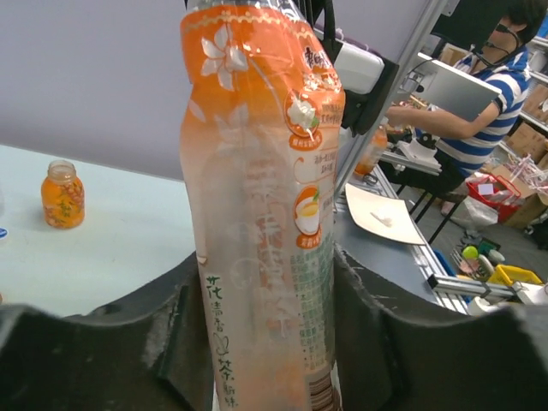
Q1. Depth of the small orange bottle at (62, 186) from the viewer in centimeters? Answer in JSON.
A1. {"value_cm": 54.2}

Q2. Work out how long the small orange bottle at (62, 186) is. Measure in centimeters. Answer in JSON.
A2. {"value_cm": 11.8}

